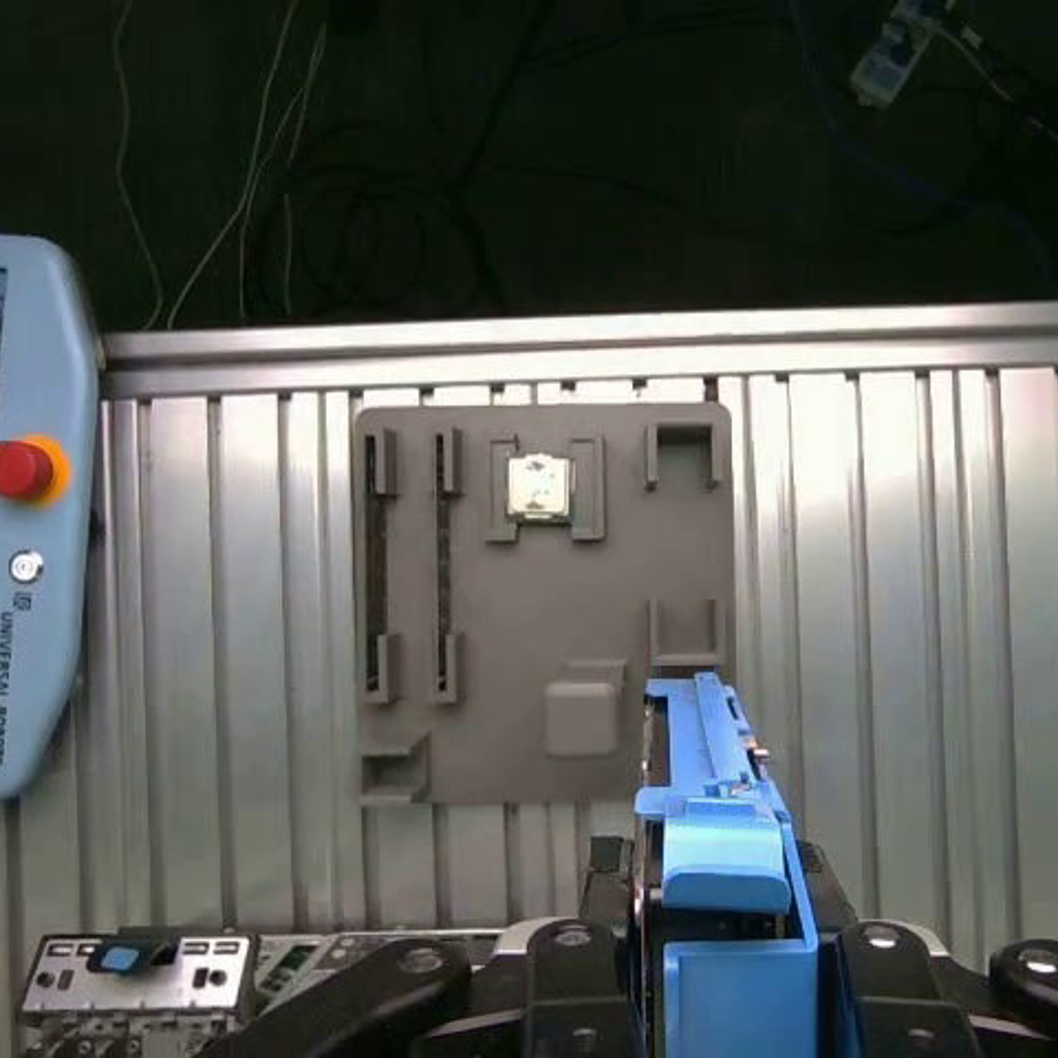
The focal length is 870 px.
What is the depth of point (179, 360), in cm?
49.0
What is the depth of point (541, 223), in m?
1.336
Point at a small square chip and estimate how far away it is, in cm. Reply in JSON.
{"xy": [541, 488], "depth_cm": 46.8}
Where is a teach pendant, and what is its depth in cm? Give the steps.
Location: (1, 554)
Edges: (27, 239), (27, 783)
Size in the image = 783 - 239 = 544 px
Real size ~ 28.6 cm
Depth = focal length * real size / size in the image = 870 * 28.6 / 544 = 45.7 cm
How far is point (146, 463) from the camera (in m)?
0.489
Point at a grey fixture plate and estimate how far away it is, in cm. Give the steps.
Location: (466, 730)
Edges: (539, 406), (548, 802)
Size in the image = sqrt((548 - 539)**2 + (802 - 406)**2) = 396 px
Real size ~ 21.8 cm
Depth = focal length * real size / size in the image = 870 * 21.8 / 396 = 47.9 cm
